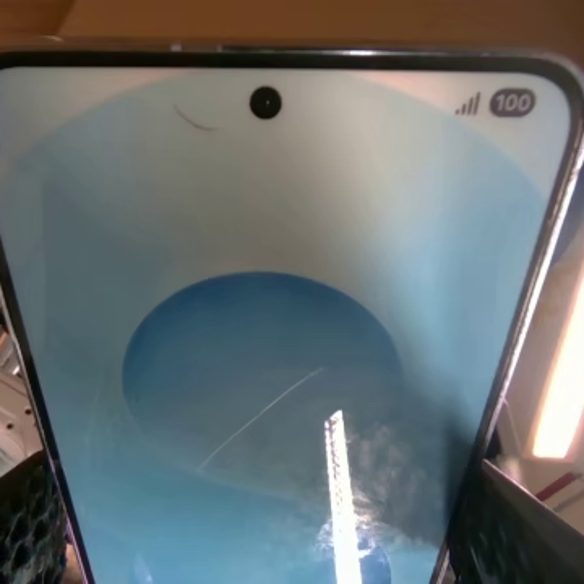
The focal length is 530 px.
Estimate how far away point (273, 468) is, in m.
0.08
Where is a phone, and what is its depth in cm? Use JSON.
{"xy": [271, 213], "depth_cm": 6.3}
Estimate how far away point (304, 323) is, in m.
0.07
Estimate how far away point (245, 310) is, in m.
0.07
